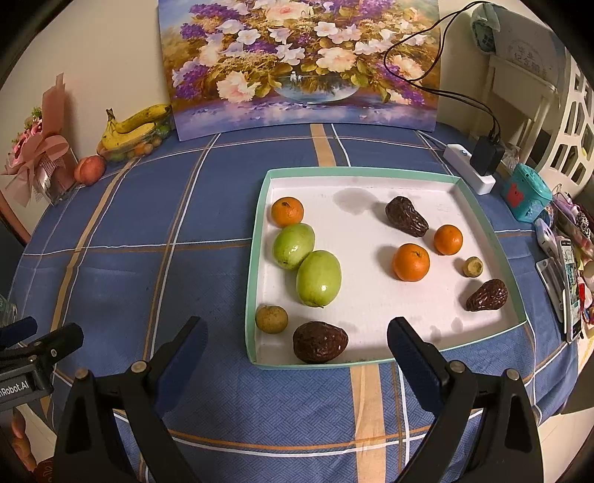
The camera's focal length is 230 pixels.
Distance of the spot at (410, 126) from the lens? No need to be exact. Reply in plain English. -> Close to 41 cm.
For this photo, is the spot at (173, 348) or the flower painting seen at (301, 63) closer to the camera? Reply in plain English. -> The spot at (173, 348), I think.
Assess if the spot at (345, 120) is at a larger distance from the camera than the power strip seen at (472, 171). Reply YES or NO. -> YES
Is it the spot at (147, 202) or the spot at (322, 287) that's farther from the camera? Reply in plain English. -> Farther: the spot at (147, 202)
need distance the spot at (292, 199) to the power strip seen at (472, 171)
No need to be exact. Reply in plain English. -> It's about 33 cm.
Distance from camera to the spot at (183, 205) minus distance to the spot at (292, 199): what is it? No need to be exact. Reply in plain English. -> Looks like 5 cm.
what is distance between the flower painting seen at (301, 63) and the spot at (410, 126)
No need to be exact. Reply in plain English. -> Estimated: 27 cm.
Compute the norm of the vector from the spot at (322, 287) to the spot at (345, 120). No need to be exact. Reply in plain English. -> 39 cm or so.
